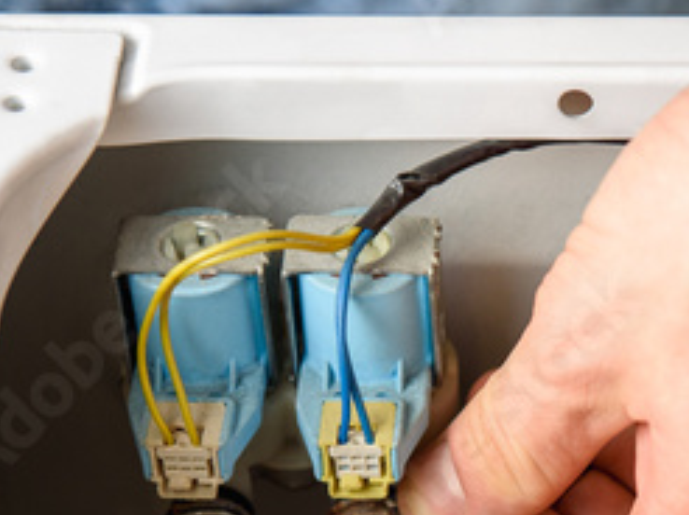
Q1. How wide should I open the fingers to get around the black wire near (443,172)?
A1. Approximately 6 mm.

